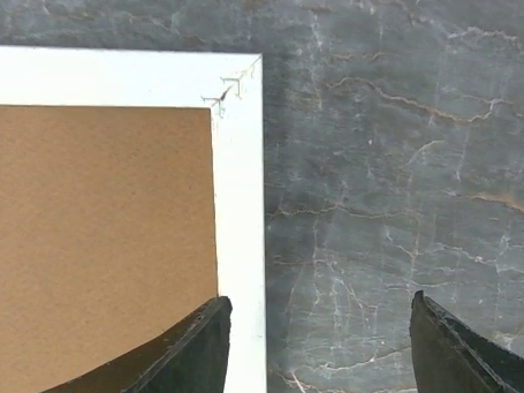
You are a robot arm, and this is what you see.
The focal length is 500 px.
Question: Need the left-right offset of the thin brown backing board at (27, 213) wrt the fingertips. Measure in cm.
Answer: left by 10.3 cm

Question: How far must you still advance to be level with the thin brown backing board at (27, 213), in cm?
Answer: 3.8 cm

